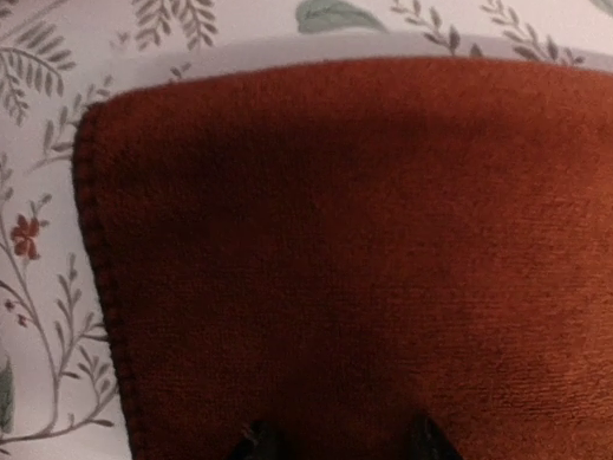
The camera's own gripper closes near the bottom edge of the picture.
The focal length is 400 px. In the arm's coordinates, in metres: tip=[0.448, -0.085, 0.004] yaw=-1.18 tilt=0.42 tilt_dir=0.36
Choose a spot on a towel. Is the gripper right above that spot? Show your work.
Towel: pixel (338, 250)
Spot straight below the gripper: (342, 439)
Offset right in the picture ~ -0.001 m
Offset up in the picture ~ 0.049 m
Picture right, in the arm's axes = (cos(yaw), sin(yaw)) = (cos(-1.18), sin(-1.18)) = (0.381, -0.925)
Picture up, in the arm's axes = (-sin(yaw), cos(yaw)) = (0.925, 0.381)
Move = offset right * picture right + offset up * picture up = -0.001 * (0.381, -0.925) + 0.049 * (0.925, 0.381) = (0.045, 0.020) m
Target = tip + move = (0.448, -0.085) + (0.045, 0.020) = (0.493, -0.065) m
Length of the move = sqrt(0.045**2 + 0.020**2) = 0.049 m
Lined up (within 0.02 m)? 0.049 >= 0.02, so no
